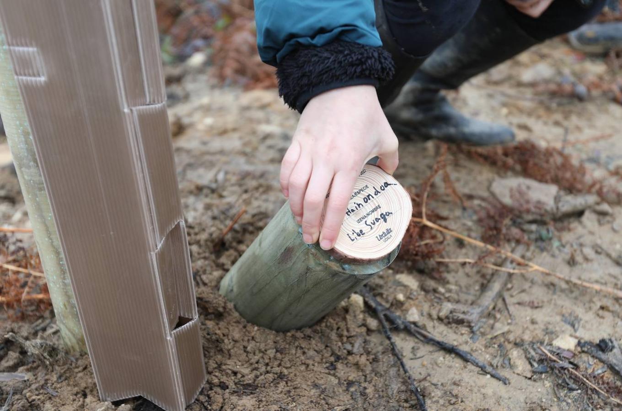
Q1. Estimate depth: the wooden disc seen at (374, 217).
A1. Approximately 61.7 cm.

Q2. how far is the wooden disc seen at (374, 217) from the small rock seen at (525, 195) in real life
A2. Approximately 40.8 cm.

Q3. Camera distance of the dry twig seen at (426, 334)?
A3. Approximately 72.5 cm.

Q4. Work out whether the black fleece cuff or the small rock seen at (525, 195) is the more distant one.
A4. The small rock.

